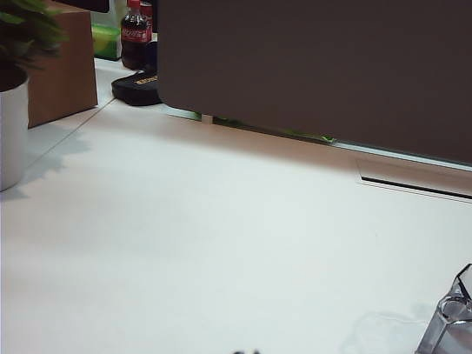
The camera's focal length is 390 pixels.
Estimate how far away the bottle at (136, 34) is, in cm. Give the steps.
Physical span ≈ 7.1 cm
Opposite edges: (121, 34), (150, 34)
Span in pixels = 150 - 121 = 29 px
Depth = focal length × physical span / span in pixels = 390 × 7.1 / 29 = 95.5 cm
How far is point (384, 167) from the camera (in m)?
0.805
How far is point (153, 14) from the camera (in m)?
1.009
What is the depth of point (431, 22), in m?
0.695
